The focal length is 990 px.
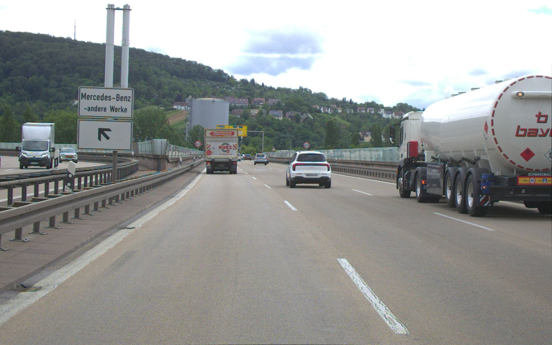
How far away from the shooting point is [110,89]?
1136 inches

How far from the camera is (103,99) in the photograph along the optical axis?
2885cm

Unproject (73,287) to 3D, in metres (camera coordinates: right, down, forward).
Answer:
(-2.28, 1.34, 11.19)

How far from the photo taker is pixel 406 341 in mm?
8182

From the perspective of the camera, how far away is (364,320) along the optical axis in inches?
361

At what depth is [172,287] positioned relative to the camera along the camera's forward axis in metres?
11.2

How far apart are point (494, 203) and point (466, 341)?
1521cm

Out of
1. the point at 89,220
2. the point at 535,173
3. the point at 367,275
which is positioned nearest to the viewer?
the point at 367,275

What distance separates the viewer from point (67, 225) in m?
18.7

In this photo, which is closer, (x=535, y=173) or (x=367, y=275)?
(x=367, y=275)

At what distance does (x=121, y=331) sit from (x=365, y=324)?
220cm

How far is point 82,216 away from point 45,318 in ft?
39.4

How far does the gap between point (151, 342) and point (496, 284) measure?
17.4 ft

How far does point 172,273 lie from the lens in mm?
12545

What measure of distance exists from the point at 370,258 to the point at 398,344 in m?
6.42

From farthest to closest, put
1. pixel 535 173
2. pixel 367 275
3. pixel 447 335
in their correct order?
1. pixel 535 173
2. pixel 367 275
3. pixel 447 335

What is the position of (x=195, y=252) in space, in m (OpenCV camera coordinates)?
(-1.21, 1.28, 15.13)

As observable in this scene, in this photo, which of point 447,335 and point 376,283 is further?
point 376,283

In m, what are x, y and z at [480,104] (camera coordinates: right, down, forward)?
(5.25, -1.63, 25.09)

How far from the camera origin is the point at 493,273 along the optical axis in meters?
12.9

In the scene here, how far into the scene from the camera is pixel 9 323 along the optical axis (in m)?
8.86

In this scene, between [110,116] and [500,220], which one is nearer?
[500,220]

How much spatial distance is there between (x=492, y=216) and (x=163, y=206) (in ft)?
30.4
